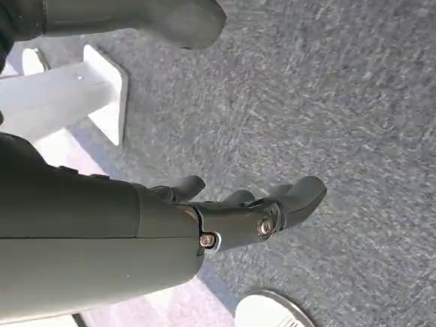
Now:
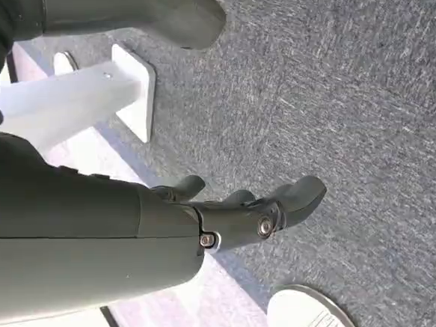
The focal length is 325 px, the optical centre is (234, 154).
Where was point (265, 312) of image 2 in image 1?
[233, 315]
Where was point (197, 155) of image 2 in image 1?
[168, 160]
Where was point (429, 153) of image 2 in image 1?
[387, 170]
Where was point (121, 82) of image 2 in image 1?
[93, 84]
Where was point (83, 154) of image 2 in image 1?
[52, 154]
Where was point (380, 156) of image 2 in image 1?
[342, 171]
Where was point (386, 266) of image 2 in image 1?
[346, 274]
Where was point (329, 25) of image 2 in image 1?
[298, 43]
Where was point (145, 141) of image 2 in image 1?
[117, 143]
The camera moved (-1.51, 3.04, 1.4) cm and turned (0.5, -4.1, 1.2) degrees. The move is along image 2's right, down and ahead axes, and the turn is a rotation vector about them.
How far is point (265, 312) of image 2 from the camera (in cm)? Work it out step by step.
In image 1: (233, 315)
Lens distortion: small
With the camera's turn undone = (233, 315) rotated by (-0.5, 4.1, -1.2) degrees = (260, 319)
Disparity in y = 319 - 312 = 7 px, too small to triangulate
Estimated depth ≈ 105.9 cm
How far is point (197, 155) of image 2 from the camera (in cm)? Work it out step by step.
In image 1: (168, 160)
Lens distortion: small
With the camera's turn undone = (168, 160) rotated by (-0.5, 4.1, -1.2) degrees = (192, 164)
Disparity in y = 164 - 155 = 9 px, too small to triangulate
Estimated depth ≈ 105.7 cm
